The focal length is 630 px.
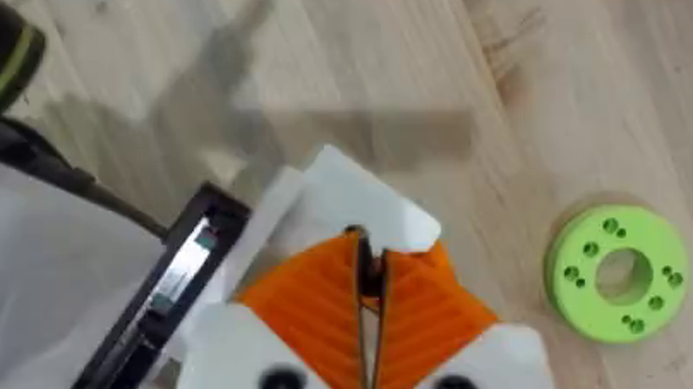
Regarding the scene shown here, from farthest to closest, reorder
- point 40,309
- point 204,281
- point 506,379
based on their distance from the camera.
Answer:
1. point 204,281
2. point 40,309
3. point 506,379

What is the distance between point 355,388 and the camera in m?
0.127

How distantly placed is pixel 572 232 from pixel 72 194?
305 millimetres

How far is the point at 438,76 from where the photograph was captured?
391mm

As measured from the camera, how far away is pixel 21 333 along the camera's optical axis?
0.503 feet

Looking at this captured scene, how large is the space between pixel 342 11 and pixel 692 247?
27.9 cm

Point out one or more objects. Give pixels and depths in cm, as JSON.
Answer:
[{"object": "lime-green disc", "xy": [618, 273], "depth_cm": 41.1}]

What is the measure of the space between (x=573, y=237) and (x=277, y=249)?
0.790 feet

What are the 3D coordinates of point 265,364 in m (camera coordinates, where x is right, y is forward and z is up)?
(-0.018, 0.134, -0.037)

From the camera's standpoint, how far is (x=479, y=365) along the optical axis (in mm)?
134

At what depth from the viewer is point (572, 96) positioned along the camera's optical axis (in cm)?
40.0

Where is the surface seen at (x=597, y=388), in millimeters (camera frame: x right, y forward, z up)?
(171, 422, -132)

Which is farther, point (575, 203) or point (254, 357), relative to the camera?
point (575, 203)

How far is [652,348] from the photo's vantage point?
0.422 metres

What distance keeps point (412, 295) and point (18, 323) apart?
9.7 cm

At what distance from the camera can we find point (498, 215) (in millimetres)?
403

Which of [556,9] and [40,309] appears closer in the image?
[40,309]

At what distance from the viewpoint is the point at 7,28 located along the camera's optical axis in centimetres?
9.9
